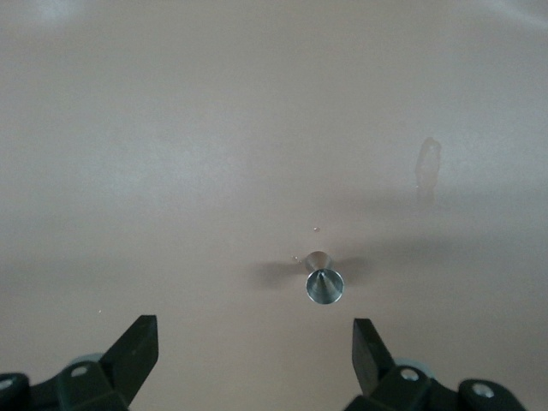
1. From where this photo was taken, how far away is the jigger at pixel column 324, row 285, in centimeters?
43.0 centimeters
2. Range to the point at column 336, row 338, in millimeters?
548 millimeters
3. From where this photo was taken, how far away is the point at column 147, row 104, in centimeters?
52.7 centimeters
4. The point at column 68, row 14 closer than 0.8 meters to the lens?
yes
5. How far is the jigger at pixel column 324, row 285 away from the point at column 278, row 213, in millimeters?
150 millimeters
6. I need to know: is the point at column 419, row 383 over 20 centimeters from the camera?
no
